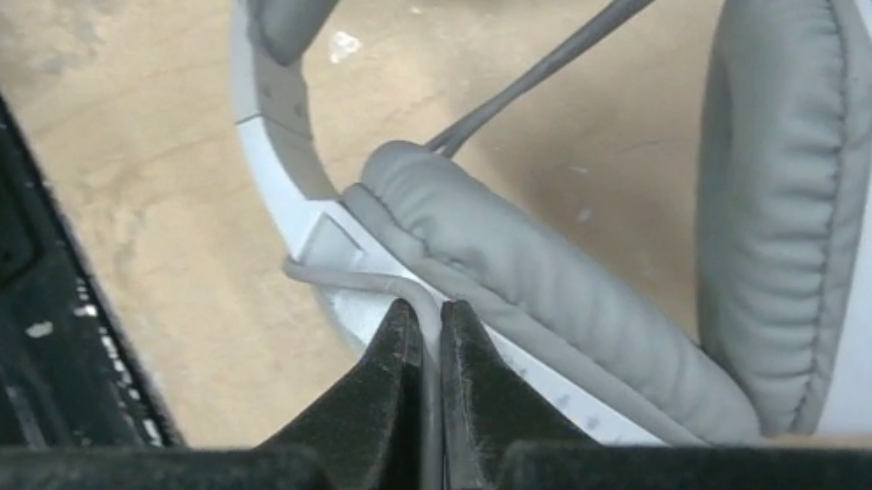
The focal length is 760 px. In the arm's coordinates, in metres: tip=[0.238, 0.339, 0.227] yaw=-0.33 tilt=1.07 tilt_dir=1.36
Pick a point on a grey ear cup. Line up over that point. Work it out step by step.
Grey ear cup: pixel (790, 86)
Going straight down, the gripper lands at: (531, 341)
Offset right in the picture ~ 0.074 m
Offset up in the picture ~ 0.049 m
Picture right, in the arm's axes = (cos(yaw), sin(yaw)) = (cos(-0.33), sin(-0.33)) = (0.946, -0.324)
Picture up, in the arm's axes = (-sin(yaw), cos(yaw)) = (0.324, 0.946)
Move = offset right * picture right + offset up * picture up = 0.074 * (0.946, -0.324) + 0.049 * (0.324, 0.946) = (0.086, 0.022) m
Target = tip + move = (0.238, 0.339) + (0.086, 0.022) = (0.324, 0.361) m
Distance to move = sqrt(0.086**2 + 0.022**2) = 0.089 m
Lined up before the move (within 0.02 m)? 0.089 >= 0.02, so no
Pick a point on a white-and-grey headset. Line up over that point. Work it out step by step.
White-and-grey headset: pixel (843, 99)
Going straight down, the gripper lands at: (531, 341)
Offset right in the picture ~ 0.084 m
Offset up in the picture ~ 0.046 m
Picture right, in the arm's axes = (cos(yaw), sin(yaw)) = (cos(-0.33), sin(-0.33)) = (0.946, -0.324)
Picture up, in the arm's axes = (-sin(yaw), cos(yaw)) = (0.324, 0.946)
Move = offset right * picture right + offset up * picture up = 0.084 * (0.946, -0.324) + 0.046 * (0.324, 0.946) = (0.094, 0.016) m
Target = tip + move = (0.238, 0.339) + (0.094, 0.016) = (0.332, 0.355) m
Distance to move = sqrt(0.094**2 + 0.016**2) = 0.095 m
Lined up before the move (within 0.02 m)? 0.095 >= 0.02, so no
